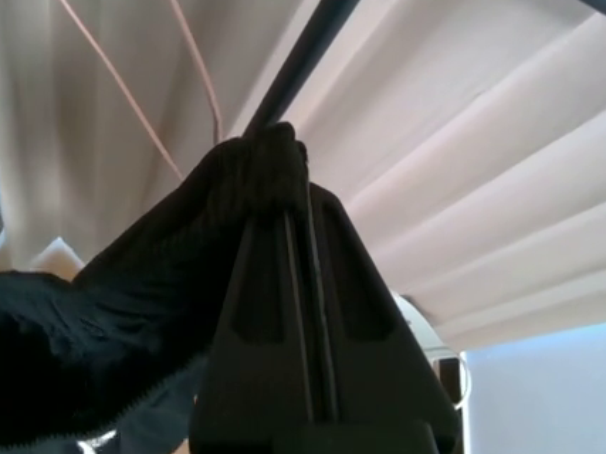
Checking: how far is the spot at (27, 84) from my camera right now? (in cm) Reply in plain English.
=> From the viewpoint of this photo, the spot at (27, 84) is 64.5 cm away.
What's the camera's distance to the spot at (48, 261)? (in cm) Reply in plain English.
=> The spot at (48, 261) lies at roughly 118.1 cm from the camera.
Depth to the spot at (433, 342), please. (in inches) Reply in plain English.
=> The spot at (433, 342) has a depth from the camera of 49.2 in.
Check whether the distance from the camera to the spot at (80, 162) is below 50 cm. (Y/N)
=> N
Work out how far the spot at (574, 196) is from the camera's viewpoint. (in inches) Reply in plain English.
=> From where the picture was taken, the spot at (574, 196) is about 29.3 in away.
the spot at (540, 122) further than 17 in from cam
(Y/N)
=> Y
